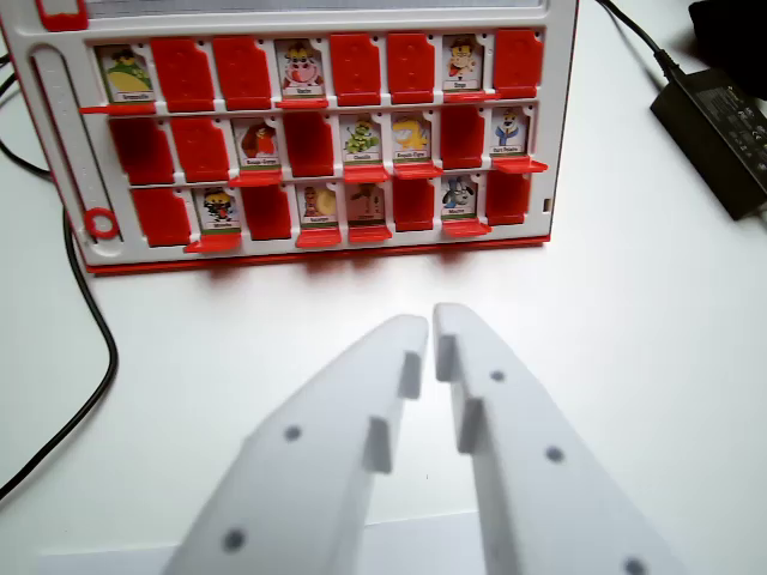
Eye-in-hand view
Looking through the camera, the cartoon face card near column 124, row 68 is about 22.3cm away.
A gripper closing on the cartoon face card near column 124, row 68 needs an opening of about 2.4cm.
